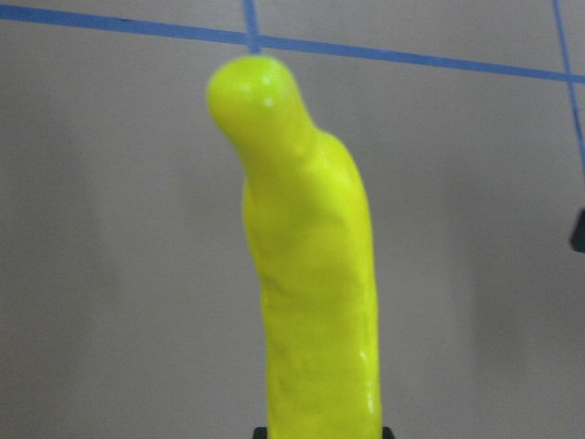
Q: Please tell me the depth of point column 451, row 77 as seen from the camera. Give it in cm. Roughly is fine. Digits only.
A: 38
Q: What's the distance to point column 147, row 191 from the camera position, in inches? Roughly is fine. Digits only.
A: 12
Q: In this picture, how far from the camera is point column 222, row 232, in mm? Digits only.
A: 325
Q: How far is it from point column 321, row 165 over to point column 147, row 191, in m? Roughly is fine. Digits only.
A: 0.24
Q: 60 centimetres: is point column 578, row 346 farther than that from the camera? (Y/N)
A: N
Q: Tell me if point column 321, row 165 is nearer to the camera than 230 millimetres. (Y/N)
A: Y
